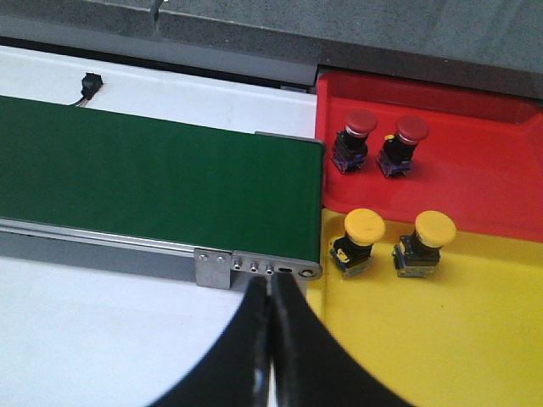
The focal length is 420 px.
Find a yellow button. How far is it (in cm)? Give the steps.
Position in the image: (365, 225)
Endpoints: (344, 227), (384, 227)
Span in pixels = 384 − 344 = 40 px
Physical span ≈ 3.6 cm
Depth = focal length × physical span ÷ span in pixels = 420 × 3.6 ÷ 40 = 37.8 cm
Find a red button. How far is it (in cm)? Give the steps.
Position in the image: (413, 129)
Endpoints: (397, 129), (428, 129)
Span in pixels = 428 − 397 = 31 px
Physical span ≈ 3.5 cm
Depth = focal length × physical span ÷ span in pixels = 420 × 3.5 ÷ 31 = 47.4 cm
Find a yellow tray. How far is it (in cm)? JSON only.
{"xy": [451, 337], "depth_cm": 40.2}
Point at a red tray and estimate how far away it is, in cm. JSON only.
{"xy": [476, 173], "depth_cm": 54.1}
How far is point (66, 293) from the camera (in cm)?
39.6
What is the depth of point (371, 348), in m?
0.39
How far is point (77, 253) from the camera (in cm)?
42.3
